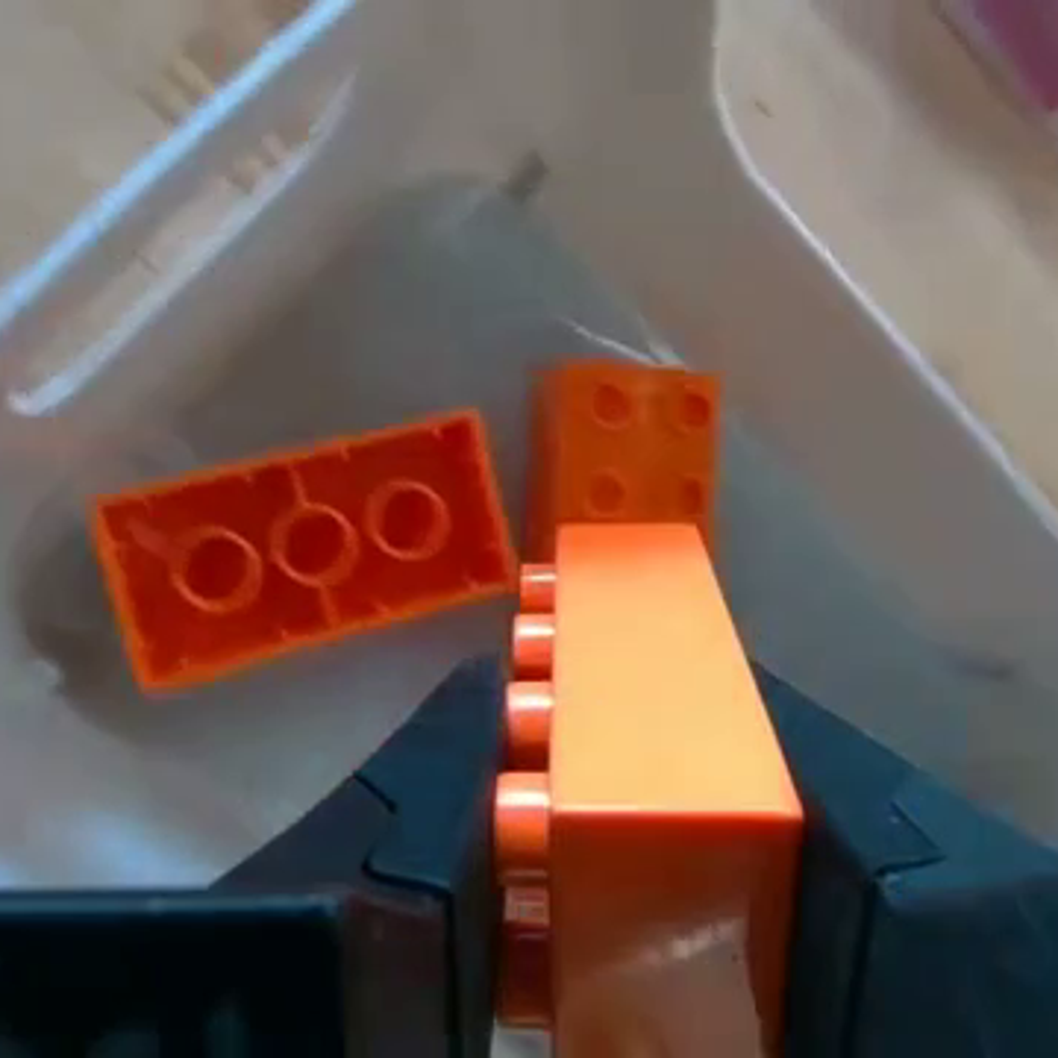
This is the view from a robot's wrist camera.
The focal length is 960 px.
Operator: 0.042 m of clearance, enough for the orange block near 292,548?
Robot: yes
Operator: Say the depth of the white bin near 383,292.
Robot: Somewhere near 18.3 cm.
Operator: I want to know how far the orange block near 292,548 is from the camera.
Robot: The orange block near 292,548 sits about 15.9 cm away.
